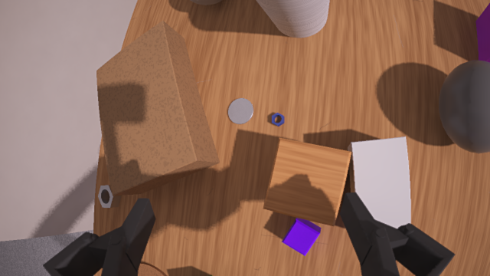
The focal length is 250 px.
left/right distance from the fingertips to the ball seen at column 467, row 106
Answer in m. Positive means left. -0.136
What distance lies between the box seen at column 152, row 114 and the tips of the gripper in m? 0.129
Along the tool's pointing axis, how far past the tip is the block seen at column 382, row 179 in m? 0.025
Is the nut seen at column 277, row 115 on the gripper's line, within 0.04 m? Answer yes or no. Yes.
Please report the distance between the fingertips and the coin seen at column 240, row 111. Answer in m. 0.117
